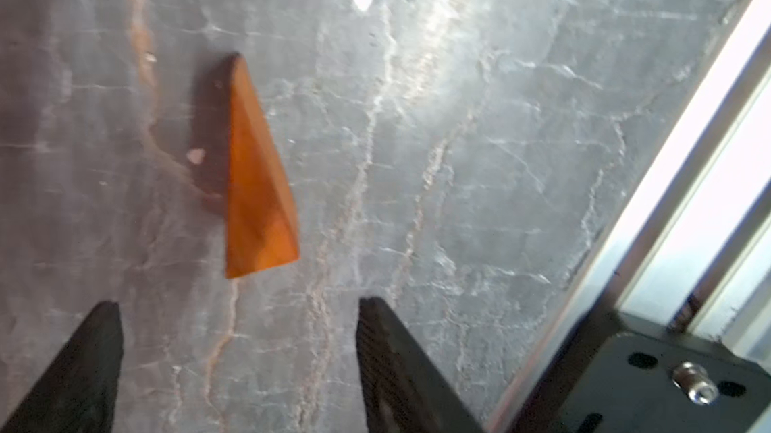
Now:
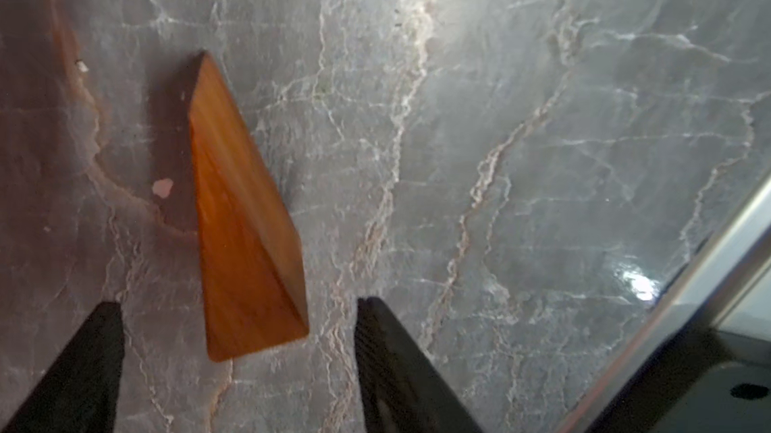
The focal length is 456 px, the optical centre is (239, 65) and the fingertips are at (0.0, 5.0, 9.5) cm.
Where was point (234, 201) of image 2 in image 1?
[258, 157]
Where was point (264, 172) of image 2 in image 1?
[274, 147]
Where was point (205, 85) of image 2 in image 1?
[239, 75]
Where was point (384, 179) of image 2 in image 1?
[360, 160]
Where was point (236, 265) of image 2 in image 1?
[258, 202]
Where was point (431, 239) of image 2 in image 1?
[394, 213]
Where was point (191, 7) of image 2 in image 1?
[231, 21]
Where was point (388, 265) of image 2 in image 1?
[361, 234]
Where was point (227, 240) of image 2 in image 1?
[254, 183]
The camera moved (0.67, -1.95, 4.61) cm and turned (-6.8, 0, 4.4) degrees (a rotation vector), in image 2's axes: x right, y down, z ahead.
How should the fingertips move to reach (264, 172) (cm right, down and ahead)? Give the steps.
Same point in image 1: (274, 147)
Lens distortion: small
Without the rotation = (274, 147) rotated by (6.8, 0, -4.4) degrees = (278, 89)
Parallax in y = 89 − 172 = -83 px
Pixels from centre = 89 − 65 = 24 px
Depth = (focal length × move down − pixels from centre × move ahead) ÷ parallax = (456 × (-1.95) − 24 × 4.61) ÷ (-83) = (-889.2 − 110.64) ÷ (-83) = -999.84 ÷ (-83) = 12.0 cm
Right of the camera ≈ 0.7 cm
Down from the camera ≈ 2.6 cm
Offset = (right, down, depth) − fingertips = (0.7, 2.6, 12.0) − (0.0, 5.0, 9.5) = (0.7, -2.4, 2.5) cm
Between the fingers? no
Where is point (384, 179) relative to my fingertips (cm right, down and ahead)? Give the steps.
Same point in image 1: (360, 160)
Lens distortion: small
Without the rotation = (360, 160) rotated by (6.8, 0, -4.4) degrees = (363, 95)
Parallax in y = 95 − 179 = -84 px
Pixels from centre = 95 − 65 = 30 px
Depth = (focal length × move down − pixels from centre × move ahead) ÷ parallax = (456 × (-1.95) − 30 × 4.61) ÷ (-84) = (-889.2 − 138.3) ÷ (-84) = -1027.5 ÷ (-84) = 12.2 cm
Right of the camera ≈ 3.9 cm
Down from the camera ≈ 2.9 cm
Offset = (right, down, depth) − fingertips = (3.9, 2.9, 12.2) − (0.0, 5.0, 9.5) = (3.9, -2.1, 2.7) cm
Between the fingers? no
